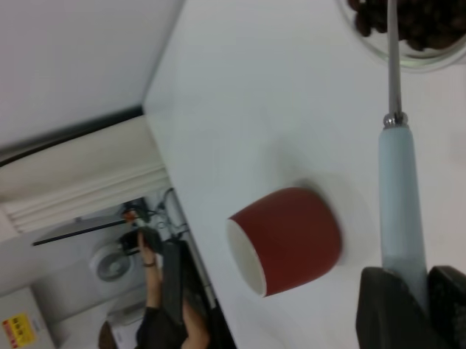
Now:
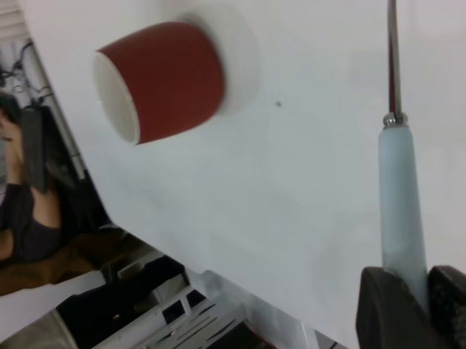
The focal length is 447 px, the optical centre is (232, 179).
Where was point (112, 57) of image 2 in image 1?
[241, 223]
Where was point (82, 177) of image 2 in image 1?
[213, 306]
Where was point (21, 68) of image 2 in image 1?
[163, 208]
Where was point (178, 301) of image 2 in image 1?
out of view
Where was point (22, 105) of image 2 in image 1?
[163, 239]
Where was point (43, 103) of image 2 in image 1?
[181, 238]
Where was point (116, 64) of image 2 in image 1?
[245, 231]
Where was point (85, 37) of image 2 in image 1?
[218, 192]
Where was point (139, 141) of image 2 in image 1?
[266, 293]
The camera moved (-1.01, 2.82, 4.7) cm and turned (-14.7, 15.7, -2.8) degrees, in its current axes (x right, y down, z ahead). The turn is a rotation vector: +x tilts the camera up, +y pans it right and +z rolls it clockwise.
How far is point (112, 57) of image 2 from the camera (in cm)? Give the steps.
Match in image 1: (241, 223)
Lens distortion: small
Without the rotation = (241, 223) rotated by (14.7, -15.7, 2.8) degrees = (116, 104)
Disparity in y = 104 - 57 = 47 px
Pixels from centre = 104 - 179 = -75 px
Depth = (focal length × move down - pixels from centre × move ahead) / disparity = (447 × 2.82 - (-75) × 4.7) / 47 = (1260.54 - (-352.5)) / 47 = 1613.04 / 47 = 34.3 cm
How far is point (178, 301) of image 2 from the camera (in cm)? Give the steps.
Match in image 1: out of view, so can't triangulate
Estimated depth ≈ 168.6 cm
